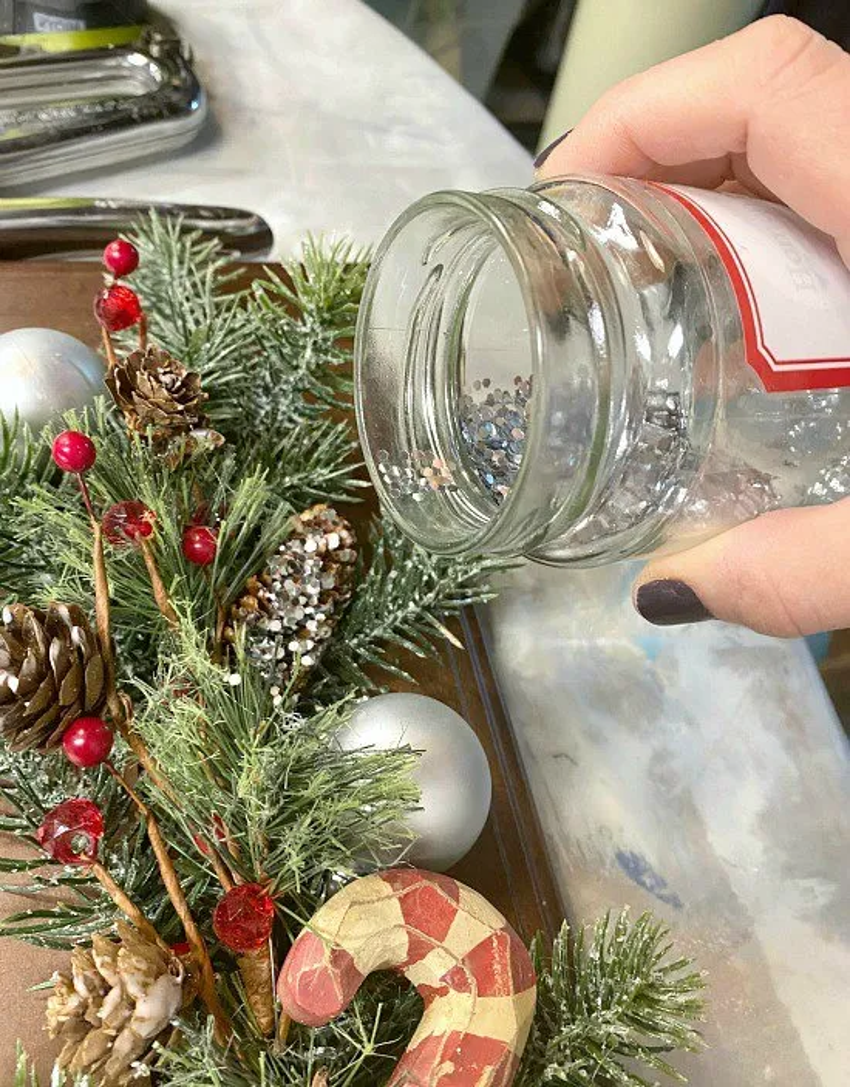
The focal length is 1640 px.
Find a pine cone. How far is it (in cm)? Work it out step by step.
Location: (297, 596)
Opposite edges: (261, 671), (337, 514)
Apparent size = sqrt((337 - 261)**2 + (671 - 514)**2) = 174 px
Actual size ~ 3.4 cm
Depth = focal length * actual size / apparent size = 1640 * 3.4 / 174 = 32.0 cm
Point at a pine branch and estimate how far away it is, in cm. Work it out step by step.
Location: (269, 776)
Opposite edges: (146, 690), (399, 851)
Apparent size = sqrt((399 - 146)**2 + (851 - 690)**2) = 300 px
Actual size ~ 5.1 cm
Depth = focal length * actual size / apparent size = 1640 * 5.1 / 300 = 27.9 cm
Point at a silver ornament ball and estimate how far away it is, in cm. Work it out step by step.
Location: (433, 773)
Opposite edges: (391, 695), (469, 851)
Apparent size = sqrt((469 - 391)**2 + (851 - 695)**2) = 174 px
Actual size ~ 3.2 cm
Depth = focal length * actual size / apparent size = 1640 * 3.2 / 174 = 30.2 cm
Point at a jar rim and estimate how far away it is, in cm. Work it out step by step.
Location: (535, 466)
Opposite edges: (476, 194), (479, 549)
Apparent size = sqrt((479 - 476)**2 + (549 - 194)**2) = 355 px
Actual size ~ 5.8 cm
Depth = focal length * actual size / apparent size = 1640 * 5.8 / 355 = 26.8 cm
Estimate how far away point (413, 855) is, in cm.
30.4
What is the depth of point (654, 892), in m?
0.35
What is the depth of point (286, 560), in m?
0.32
